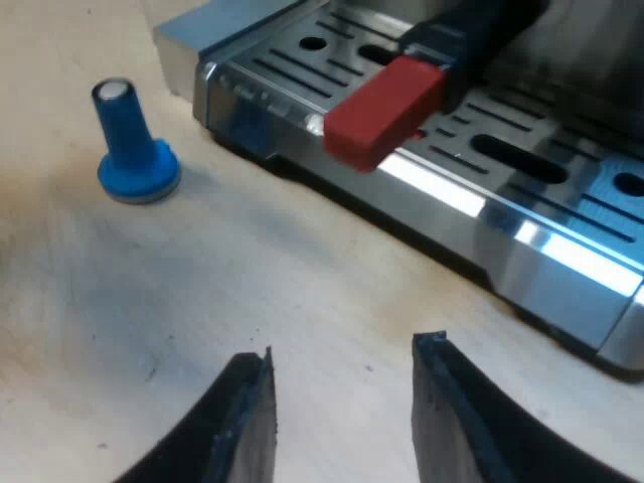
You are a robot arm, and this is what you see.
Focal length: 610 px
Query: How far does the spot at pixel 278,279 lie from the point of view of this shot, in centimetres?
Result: 35.5 centimetres
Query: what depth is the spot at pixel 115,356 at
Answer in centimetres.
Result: 32.1 centimetres
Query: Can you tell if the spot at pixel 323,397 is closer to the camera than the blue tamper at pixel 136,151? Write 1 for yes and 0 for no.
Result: 1
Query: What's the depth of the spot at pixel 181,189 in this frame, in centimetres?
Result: 40.7 centimetres
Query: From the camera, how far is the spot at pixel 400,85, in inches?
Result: 8.4 inches
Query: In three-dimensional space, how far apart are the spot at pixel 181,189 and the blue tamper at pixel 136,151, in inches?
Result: 1.5 inches
